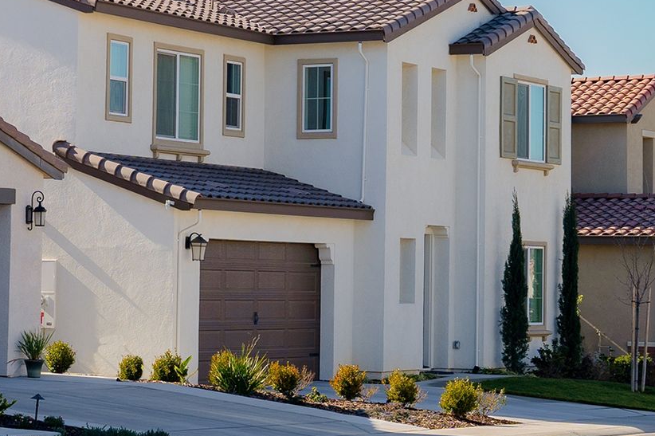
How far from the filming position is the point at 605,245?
3841cm

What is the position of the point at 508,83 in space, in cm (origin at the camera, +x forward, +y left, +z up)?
(3456, -363, 271)

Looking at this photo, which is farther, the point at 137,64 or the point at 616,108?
the point at 616,108

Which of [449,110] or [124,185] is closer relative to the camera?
[124,185]

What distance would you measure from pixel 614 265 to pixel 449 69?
7428 millimetres

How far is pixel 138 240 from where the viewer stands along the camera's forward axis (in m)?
27.8

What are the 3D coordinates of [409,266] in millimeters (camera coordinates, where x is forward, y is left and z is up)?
(32519, -1545, -911)

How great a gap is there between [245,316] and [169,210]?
2.82m

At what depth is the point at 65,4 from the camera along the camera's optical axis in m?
28.5

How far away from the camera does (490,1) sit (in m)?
34.9

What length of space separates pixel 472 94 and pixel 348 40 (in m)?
3.27

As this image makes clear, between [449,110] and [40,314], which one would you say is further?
[449,110]

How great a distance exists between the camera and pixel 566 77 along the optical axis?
122ft

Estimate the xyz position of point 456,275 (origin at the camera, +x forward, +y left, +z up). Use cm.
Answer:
(3362, -249, -111)

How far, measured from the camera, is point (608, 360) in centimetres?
3557

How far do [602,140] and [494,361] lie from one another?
27.8ft

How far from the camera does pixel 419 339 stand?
32449mm

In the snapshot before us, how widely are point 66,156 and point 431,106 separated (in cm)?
826

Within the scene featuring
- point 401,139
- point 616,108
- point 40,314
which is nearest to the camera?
point 40,314

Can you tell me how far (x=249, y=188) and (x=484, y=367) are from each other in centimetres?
689

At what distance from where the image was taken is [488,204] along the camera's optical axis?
3373 cm

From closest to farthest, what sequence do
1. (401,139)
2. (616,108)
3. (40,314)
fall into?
1. (40,314)
2. (401,139)
3. (616,108)

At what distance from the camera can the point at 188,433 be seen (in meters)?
20.7
